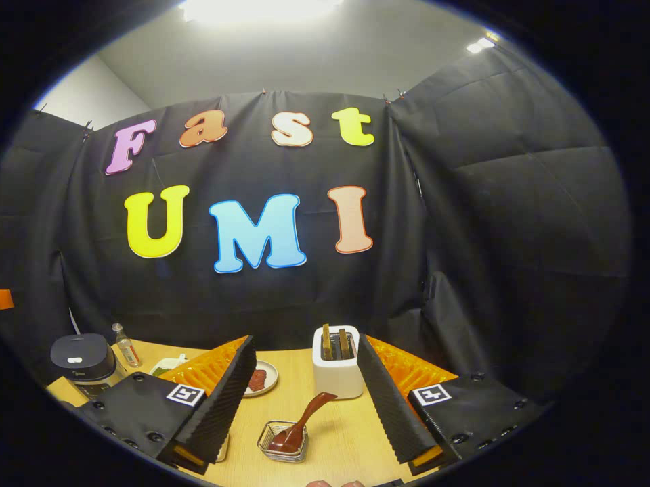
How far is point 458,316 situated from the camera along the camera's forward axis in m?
0.696

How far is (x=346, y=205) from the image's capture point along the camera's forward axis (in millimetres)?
881

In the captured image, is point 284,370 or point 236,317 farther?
point 236,317

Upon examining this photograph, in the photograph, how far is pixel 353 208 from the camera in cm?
88.8

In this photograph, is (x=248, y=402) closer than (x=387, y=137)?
Yes

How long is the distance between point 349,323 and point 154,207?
3.221ft

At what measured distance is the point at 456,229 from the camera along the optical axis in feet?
2.471

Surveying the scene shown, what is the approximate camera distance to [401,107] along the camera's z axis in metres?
0.962

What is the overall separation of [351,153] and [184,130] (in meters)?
0.805

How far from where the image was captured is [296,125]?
884 millimetres

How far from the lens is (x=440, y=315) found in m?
0.752

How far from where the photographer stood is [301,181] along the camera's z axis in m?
0.848

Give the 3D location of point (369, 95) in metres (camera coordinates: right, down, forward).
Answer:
(0.307, -1.071, 1.053)

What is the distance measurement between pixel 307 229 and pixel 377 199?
13.93 inches

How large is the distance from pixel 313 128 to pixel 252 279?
2.669 ft

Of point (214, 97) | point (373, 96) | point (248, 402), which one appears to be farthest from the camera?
point (373, 96)

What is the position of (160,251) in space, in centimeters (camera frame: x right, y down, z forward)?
(-63.4, 3.0, 66.8)

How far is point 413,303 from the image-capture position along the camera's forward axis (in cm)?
87.7

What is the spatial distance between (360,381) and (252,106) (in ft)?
4.191

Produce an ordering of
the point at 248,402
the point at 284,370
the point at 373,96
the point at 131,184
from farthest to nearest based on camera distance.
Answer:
the point at 373,96 > the point at 131,184 > the point at 284,370 > the point at 248,402

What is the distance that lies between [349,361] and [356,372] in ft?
0.125

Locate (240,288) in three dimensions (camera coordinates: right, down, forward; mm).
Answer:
(-316, 191, 753)

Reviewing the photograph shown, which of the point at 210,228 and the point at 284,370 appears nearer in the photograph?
the point at 284,370
